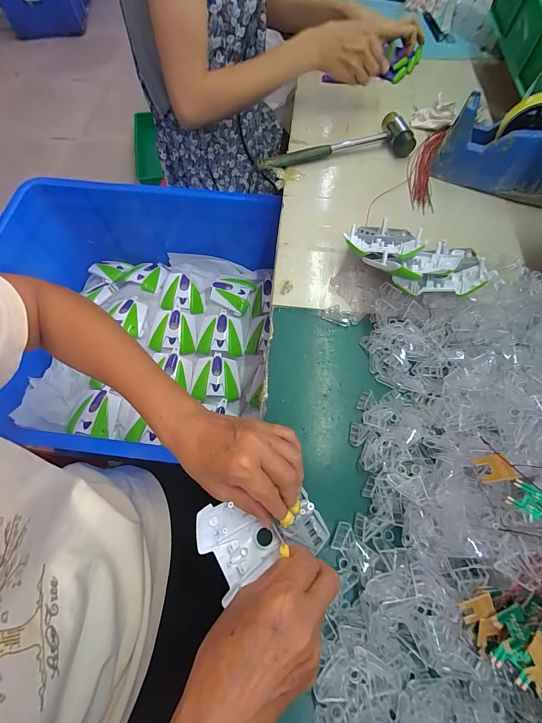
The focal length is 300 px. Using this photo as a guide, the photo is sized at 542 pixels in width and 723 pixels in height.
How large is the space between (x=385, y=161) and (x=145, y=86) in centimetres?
46.6

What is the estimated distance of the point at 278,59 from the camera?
0.468 meters

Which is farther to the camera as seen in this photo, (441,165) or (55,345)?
(441,165)

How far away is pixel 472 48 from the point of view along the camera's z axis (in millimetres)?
656

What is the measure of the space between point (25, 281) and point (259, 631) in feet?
1.201

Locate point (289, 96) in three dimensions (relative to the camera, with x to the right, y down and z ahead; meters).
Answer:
(0.047, -0.667, 0.752)

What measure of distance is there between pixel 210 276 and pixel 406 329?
486 mm

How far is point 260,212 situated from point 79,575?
604 millimetres

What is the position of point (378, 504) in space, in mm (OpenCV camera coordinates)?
(108, 144, 301)

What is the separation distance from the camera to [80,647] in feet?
0.928

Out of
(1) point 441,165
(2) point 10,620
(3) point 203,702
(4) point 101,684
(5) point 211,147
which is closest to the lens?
(3) point 203,702

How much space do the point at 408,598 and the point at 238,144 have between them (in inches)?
30.52

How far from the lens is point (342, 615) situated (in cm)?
26.3

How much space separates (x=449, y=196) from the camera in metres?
0.480

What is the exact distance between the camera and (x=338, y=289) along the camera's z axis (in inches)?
16.24

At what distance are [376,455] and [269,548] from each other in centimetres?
14.2

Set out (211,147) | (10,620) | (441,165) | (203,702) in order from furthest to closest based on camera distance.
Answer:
(211,147)
(441,165)
(10,620)
(203,702)

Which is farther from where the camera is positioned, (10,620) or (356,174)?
(356,174)

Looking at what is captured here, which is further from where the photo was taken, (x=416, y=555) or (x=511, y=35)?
(x=511, y=35)

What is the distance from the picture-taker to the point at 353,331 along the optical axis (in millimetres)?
391

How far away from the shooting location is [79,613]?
285 millimetres

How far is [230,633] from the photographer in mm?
197

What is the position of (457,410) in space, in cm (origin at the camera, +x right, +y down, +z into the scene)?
(19.0, 5.0, 30.5)
